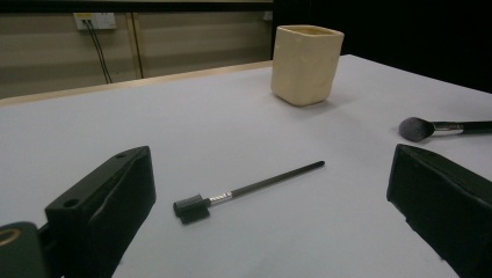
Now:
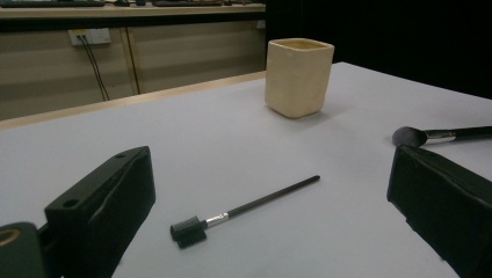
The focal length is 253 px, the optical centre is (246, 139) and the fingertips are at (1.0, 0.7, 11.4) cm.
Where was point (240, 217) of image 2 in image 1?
[243, 197]
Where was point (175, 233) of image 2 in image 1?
[178, 209]
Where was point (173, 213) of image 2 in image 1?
[176, 191]
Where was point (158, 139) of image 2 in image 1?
[161, 122]
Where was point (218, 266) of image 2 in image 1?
[221, 243]
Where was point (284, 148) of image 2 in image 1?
[289, 134]
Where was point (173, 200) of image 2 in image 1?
[175, 180]
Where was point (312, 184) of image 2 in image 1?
[317, 169]
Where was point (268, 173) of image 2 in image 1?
[272, 157]
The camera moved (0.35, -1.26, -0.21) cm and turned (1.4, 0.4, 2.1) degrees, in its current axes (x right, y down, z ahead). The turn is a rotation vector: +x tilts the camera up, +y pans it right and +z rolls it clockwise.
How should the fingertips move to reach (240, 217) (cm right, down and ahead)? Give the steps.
Match in image 1: (243, 197)
Lens distortion: small
With the camera's turn undone = (243, 197) rotated by (-1.4, -0.4, -2.1) degrees = (243, 204)
Disparity in y = 204 - 217 = -13 px
Pixels from centre = 204 - 139 = 65 px
Depth = (focal length × move down - pixels from centre × move ahead) / disparity = (253 × (-1.26) - 65 × (-0.21)) / (-13) = (-318.78 - (-13.65)) / (-13) = -305.13 / (-13) = 23.5 cm
Right of the camera = (x - centre x) × depth / focal length = (240 - 246) × 23.5 / 253 = -0.6 cm
Down from the camera = (y - centre y) × depth / focal length = (217 - 139) × 23.5 / 253 = 7.2 cm
Offset = (right, down, depth) - fingertips = (-0.6, 7.2, 23.5) - (1.0, 0.7, 11.4) = (-1.6, 6.5, 12.1) cm
Would closing now pinch that exact spot? no
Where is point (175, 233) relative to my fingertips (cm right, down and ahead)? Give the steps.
Match in image 1: (178, 209)
Lens distortion: small
With the camera's turn undone = (178, 209) rotated by (-1.4, -0.4, -2.1) degrees = (178, 218)
Disparity in y = 218 - 233 = -15 px
Pixels from centre = 218 - 139 = 79 px
Depth = (focal length × move down - pixels from centre × move ahead) / disparity = (253 × (-1.26) - 79 × (-0.21)) / (-15) = (-318.78 - (-16.59)) / (-15) = -302.19 / (-15) = 20.1 cm
Right of the camera = (x - centre x) × depth / focal length = (175 - 246) × 20.1 / 253 = -5.6 cm
Down from the camera = (y - centre y) × depth / focal length = (233 - 139) × 20.1 / 253 = 7.5 cm
Offset = (right, down, depth) - fingertips = (-5.6, 7.5, 20.1) - (1.0, 0.7, 11.4) = (-6.6, 6.8, 8.7) cm
Would closing now pinch that exact spot? no
